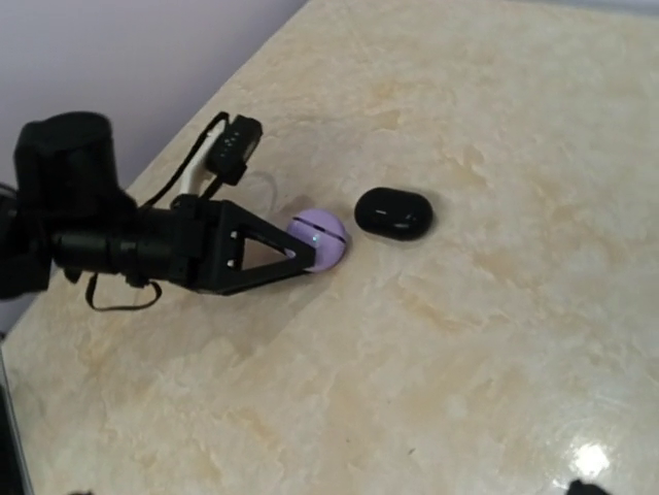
What's the front-to-back distance from the spot at (330,388) to the spot at (369,160), relative to the camera in mm?
113 mm
What's the front-to-back distance from the spot at (591,122) to the spot at (326,124), relative to the camera in mm?
173 mm
What's the front-to-back distance from the spot at (474,419) to the spot at (392,288), relative to the camera in mm?
85 mm
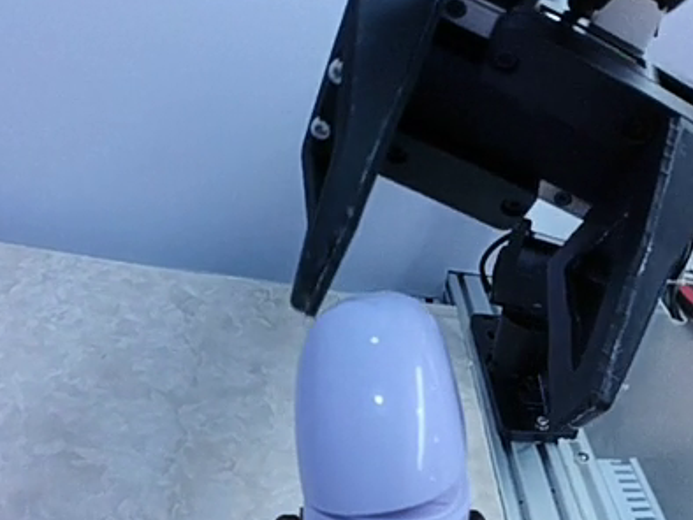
What's the front-to-back distance from the spot at (178,343) to the spot at (211,93), relative to the camera in mm?
129 mm
What's the front-to-back distance from the spot at (495,445) to the spot at (51,2), relative to the camera in mm?
168 mm
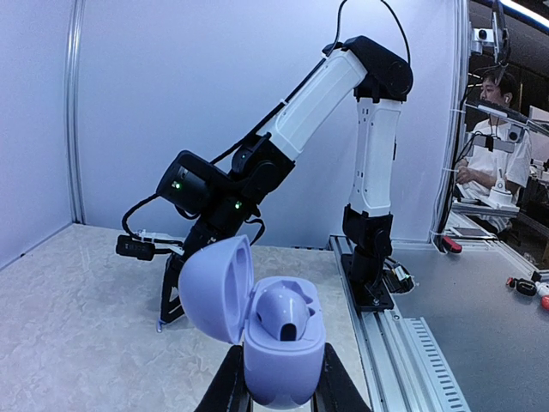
What's the front-to-back distance from the spot at (471,135) to the spot at (500,228), relative to the camera in mm?
521 mm
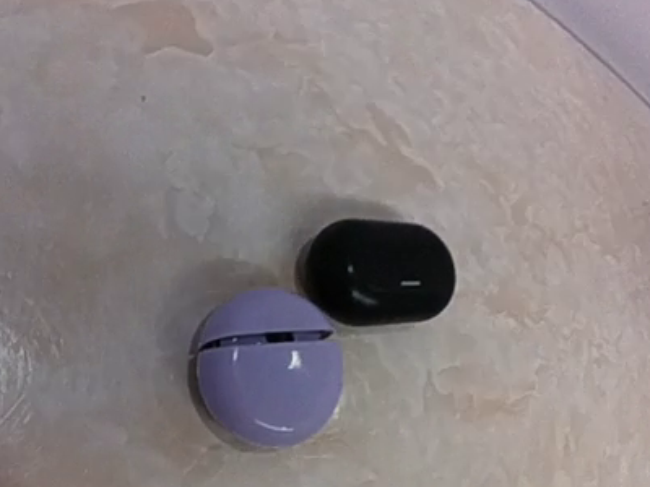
What's the front-to-back distance from the spot at (0,419) to the spot at (38,176), relative to the camera in mm?
28 mm
